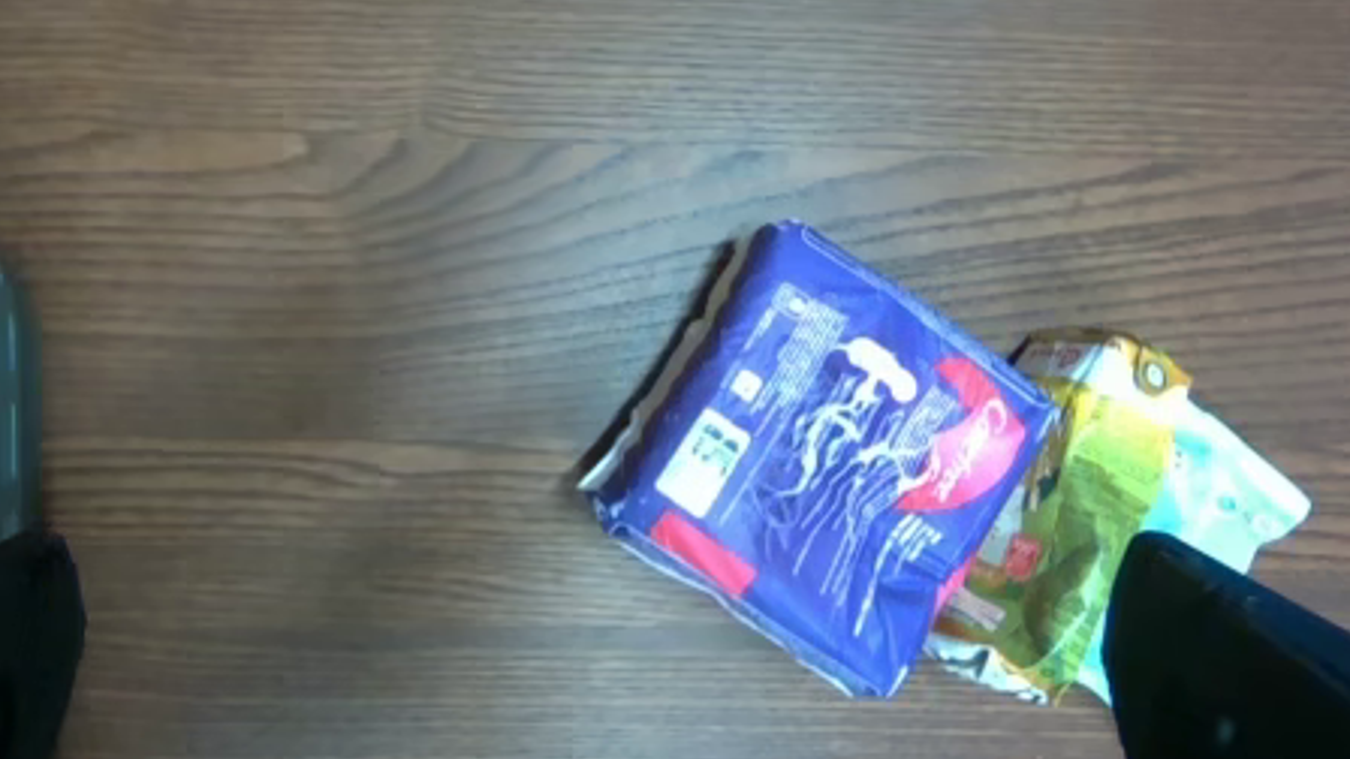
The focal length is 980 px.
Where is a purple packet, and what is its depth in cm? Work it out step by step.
Pixel: (803, 477)
Edge pixels: (727, 603), (922, 306)
Span in the image = sqrt((922 - 727)^2 + (603 - 306)^2) = 355 px
Real span ≈ 12.6 cm
Depth = focal length * real span / span in the image = 980 * 12.6 / 355 = 34.8 cm
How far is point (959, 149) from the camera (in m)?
0.420
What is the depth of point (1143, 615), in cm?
8.2
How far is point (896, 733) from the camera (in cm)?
39.0
